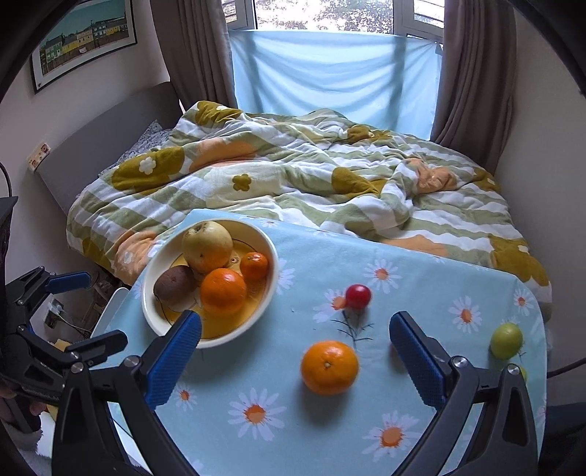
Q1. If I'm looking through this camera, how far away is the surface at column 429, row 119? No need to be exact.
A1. Around 1.06 m.

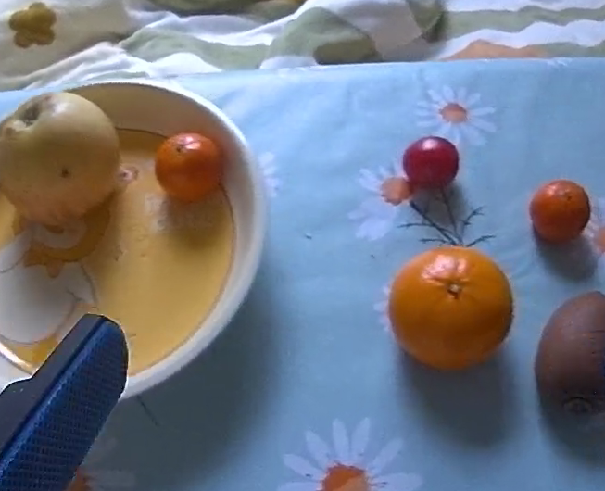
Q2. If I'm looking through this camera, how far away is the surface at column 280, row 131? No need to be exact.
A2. Around 0.35 m.

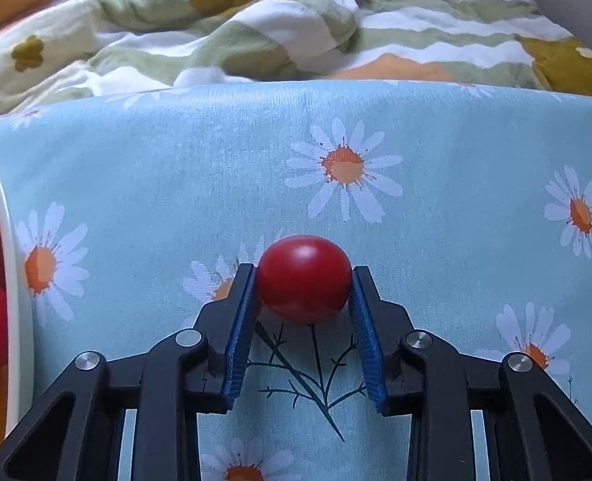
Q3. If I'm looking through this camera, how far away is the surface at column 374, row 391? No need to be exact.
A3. Around 0.08 m.

